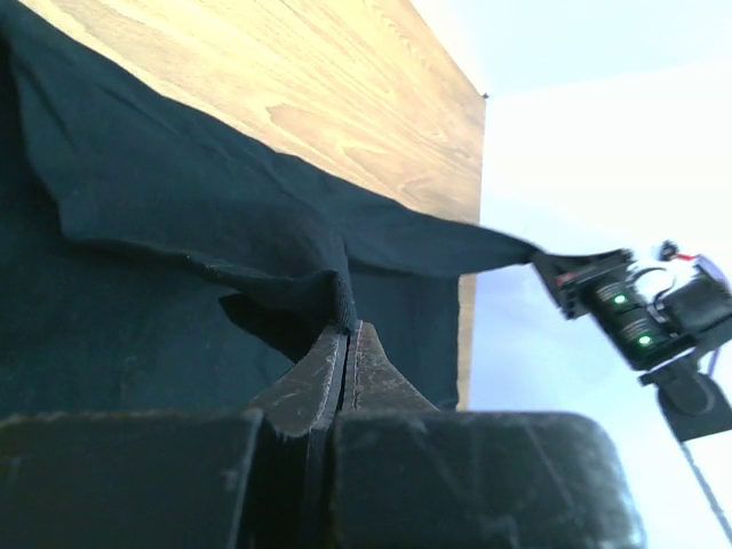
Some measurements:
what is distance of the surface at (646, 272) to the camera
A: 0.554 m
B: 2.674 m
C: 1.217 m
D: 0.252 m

A: 0.554 m

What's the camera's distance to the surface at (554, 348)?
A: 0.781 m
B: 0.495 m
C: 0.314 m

A: 0.781 m

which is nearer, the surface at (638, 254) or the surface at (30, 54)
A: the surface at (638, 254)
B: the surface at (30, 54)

B: the surface at (30, 54)

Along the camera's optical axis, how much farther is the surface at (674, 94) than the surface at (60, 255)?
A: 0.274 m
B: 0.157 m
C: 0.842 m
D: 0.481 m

D: 0.481 m

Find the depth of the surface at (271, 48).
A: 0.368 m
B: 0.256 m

A: 0.368 m

